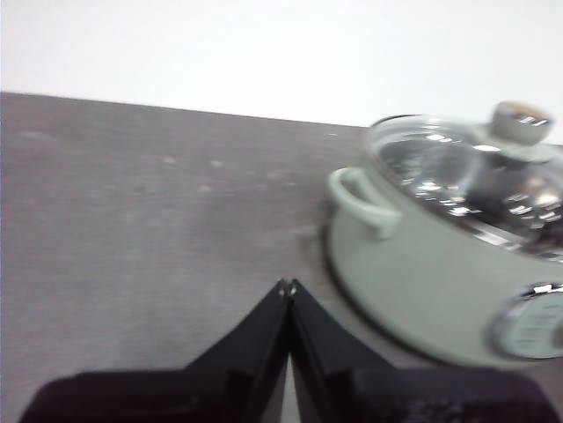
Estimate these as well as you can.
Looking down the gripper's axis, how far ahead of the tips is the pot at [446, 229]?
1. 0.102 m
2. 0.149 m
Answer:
2
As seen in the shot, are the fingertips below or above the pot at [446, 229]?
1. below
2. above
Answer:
1
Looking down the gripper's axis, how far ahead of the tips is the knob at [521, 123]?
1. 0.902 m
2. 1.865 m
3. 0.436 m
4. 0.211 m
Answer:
4
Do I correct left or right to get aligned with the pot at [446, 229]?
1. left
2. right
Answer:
2
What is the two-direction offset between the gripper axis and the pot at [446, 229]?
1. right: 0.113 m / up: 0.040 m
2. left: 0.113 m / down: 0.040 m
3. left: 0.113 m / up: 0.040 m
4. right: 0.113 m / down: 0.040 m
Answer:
4
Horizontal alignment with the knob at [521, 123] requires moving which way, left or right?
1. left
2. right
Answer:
2
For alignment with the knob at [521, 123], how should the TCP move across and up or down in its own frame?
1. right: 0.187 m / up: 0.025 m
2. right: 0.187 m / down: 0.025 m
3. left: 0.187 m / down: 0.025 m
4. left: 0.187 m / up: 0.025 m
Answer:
1
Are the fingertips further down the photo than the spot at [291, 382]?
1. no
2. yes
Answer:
1
